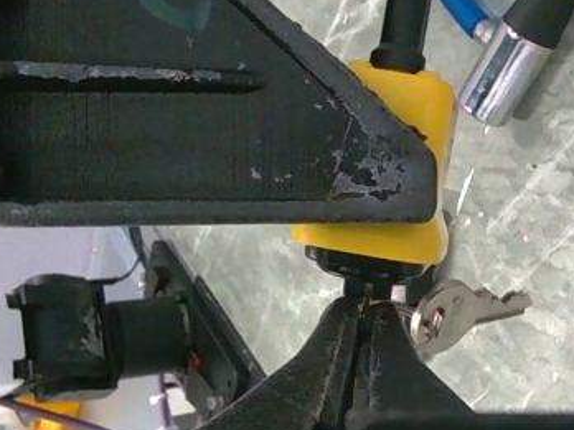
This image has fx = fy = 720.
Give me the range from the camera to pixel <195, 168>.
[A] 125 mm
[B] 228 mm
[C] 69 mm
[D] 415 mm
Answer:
A
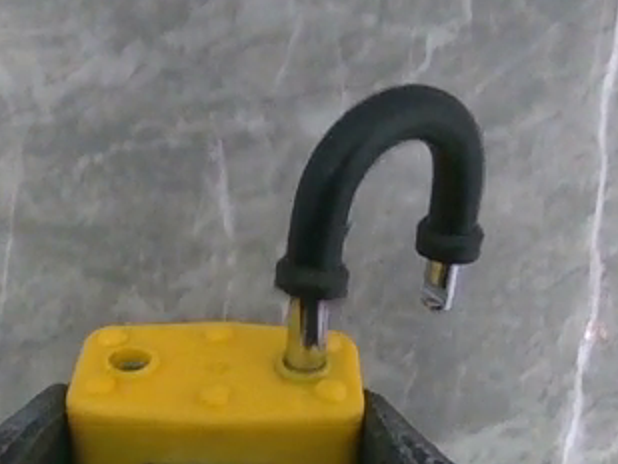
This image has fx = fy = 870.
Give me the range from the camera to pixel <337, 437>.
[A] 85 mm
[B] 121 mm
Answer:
B
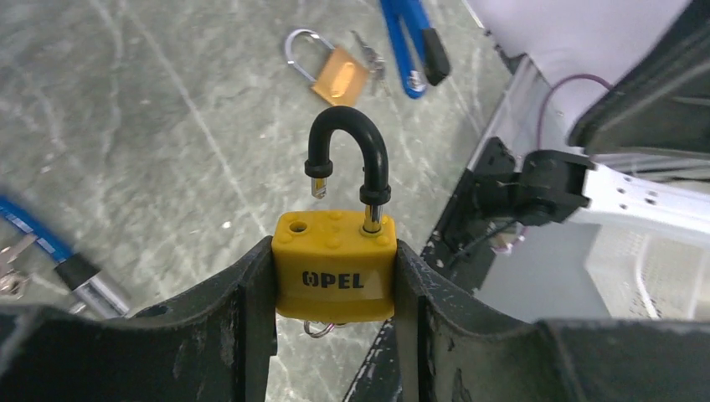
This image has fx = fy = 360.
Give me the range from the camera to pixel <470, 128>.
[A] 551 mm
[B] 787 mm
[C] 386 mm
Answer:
A
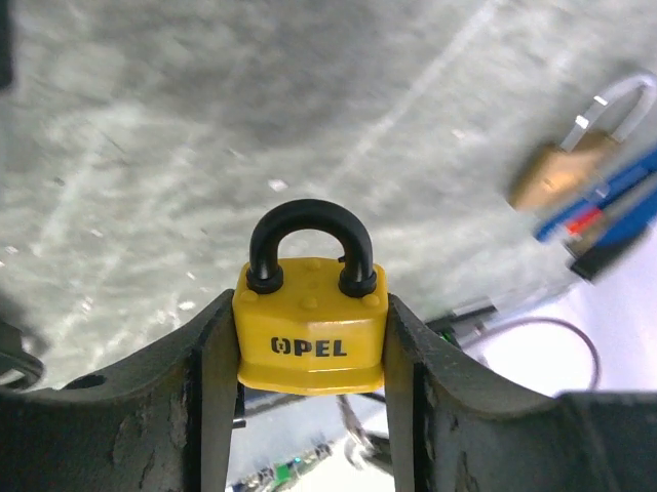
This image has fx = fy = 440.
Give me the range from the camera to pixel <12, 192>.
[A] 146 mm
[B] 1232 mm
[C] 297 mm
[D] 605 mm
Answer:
A
